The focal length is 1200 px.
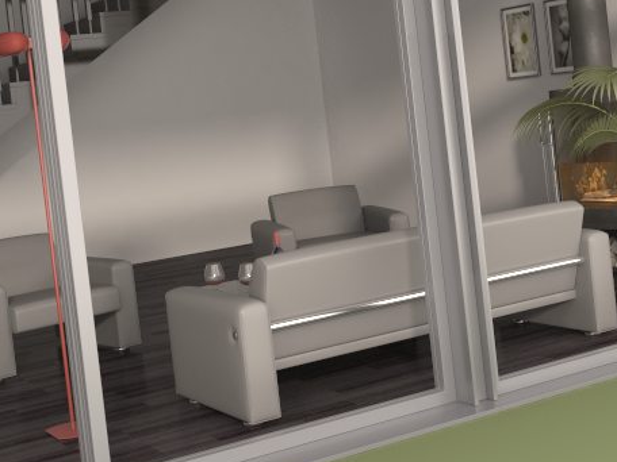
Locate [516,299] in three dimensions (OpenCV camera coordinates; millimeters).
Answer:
(1028, 337, 5937)

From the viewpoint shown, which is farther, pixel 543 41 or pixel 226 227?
pixel 226 227

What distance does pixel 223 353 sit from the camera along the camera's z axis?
524 centimetres

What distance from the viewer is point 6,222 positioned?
10.9 meters

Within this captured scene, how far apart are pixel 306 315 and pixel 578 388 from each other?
121 cm

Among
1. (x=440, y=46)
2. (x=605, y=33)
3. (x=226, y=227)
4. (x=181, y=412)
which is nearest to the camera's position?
(x=440, y=46)

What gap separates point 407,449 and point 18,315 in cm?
288

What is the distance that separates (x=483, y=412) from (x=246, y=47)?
758cm

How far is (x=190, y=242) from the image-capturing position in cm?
1173

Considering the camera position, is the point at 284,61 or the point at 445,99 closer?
the point at 445,99

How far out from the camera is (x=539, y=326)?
6521mm

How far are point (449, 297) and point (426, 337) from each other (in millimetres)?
1566

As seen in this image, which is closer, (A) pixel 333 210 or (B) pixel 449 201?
(B) pixel 449 201

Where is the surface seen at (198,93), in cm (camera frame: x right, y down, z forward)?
(-108, -134, 1170)

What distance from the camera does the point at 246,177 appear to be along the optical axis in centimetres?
1200

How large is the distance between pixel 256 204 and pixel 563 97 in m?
5.49

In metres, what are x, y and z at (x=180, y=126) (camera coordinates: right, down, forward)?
(-1.23, -1.02, 11.63)

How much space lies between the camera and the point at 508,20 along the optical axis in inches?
375

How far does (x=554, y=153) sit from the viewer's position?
28.8ft

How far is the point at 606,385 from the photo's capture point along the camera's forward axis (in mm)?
5161

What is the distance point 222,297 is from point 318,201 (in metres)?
3.37

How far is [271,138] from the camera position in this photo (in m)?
12.1

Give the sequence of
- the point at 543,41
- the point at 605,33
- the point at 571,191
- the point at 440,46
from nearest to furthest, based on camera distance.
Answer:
the point at 440,46, the point at 605,33, the point at 571,191, the point at 543,41
